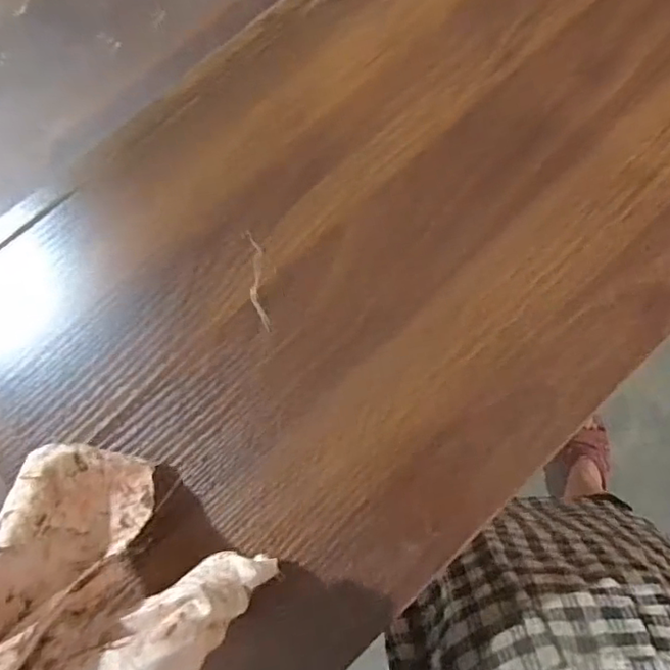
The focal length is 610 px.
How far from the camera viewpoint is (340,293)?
38.9 cm

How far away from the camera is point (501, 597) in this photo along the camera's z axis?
1.400 ft

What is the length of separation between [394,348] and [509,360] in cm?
7.1

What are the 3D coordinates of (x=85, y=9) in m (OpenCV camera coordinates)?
(-0.206, -0.273, 0.519)

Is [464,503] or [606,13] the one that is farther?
[606,13]

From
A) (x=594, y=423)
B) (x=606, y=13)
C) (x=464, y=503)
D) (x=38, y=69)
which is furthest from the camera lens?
(x=594, y=423)

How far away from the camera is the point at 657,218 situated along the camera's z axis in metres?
0.371

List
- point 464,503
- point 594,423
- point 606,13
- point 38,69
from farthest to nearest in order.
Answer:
point 594,423 → point 38,69 → point 606,13 → point 464,503

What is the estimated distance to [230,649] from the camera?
35.6 cm

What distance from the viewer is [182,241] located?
400 millimetres

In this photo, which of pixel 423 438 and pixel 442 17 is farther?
pixel 442 17

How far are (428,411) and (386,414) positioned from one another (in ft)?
0.083

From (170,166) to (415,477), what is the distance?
0.254 m

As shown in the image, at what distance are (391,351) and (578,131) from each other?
195mm

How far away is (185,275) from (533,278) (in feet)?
0.727

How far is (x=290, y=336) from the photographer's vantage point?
384 millimetres

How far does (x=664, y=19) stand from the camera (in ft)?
1.298

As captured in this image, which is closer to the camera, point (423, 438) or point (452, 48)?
point (423, 438)

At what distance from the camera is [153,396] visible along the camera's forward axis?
388 mm

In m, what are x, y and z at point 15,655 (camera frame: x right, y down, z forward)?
(-0.117, 0.118, 0.244)

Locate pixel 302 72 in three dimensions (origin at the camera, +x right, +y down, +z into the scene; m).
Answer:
(-0.021, -0.184, 0.420)

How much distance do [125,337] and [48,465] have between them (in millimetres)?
92

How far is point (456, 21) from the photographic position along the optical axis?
0.405 meters
